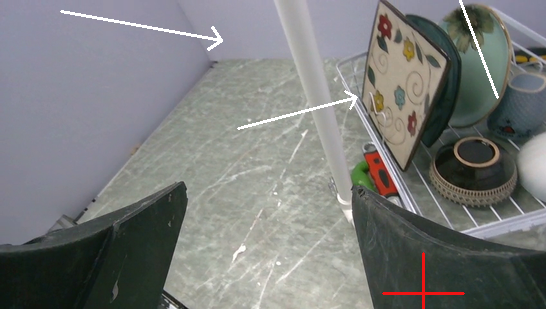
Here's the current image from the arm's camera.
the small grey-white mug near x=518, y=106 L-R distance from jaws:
13.9 inches to the right
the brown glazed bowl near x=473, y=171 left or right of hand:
right
